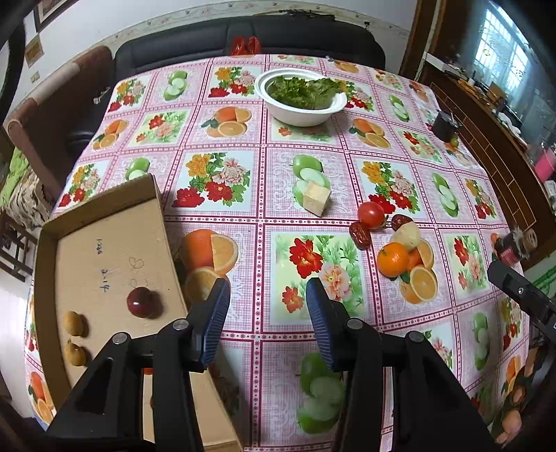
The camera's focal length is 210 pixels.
The tomato at (x=371, y=215) closer than pixel (x=270, y=388)?
Nope.
How much farther from the viewer is the cardboard tray at (x=104, y=243) than the dark red fruit at (x=141, y=301) (m)?
0.045 m.
Is pixel (x=422, y=206) more in the foreground than the tangerine at (x=393, y=259)?
Nope.
camera to the pale peeled chunk at (x=409, y=235) distance pls
[m]
0.195 m.
Is pixel (x=392, y=234) less than 0.1 m from the camera?
Nope.
Depth to pixel (x=199, y=185), please. [m]
0.258 m.
